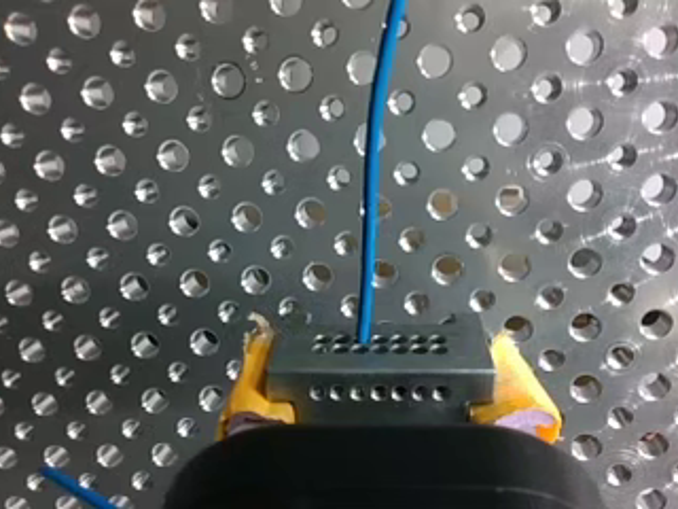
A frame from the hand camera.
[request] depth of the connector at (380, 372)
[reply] 11.7 cm.
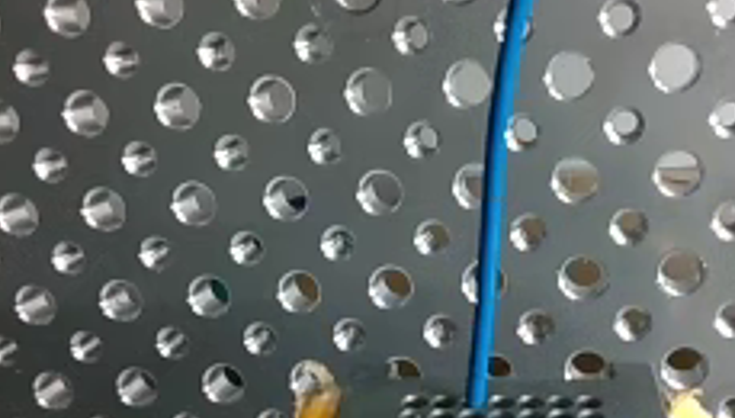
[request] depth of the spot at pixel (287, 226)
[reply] 20.6 cm.
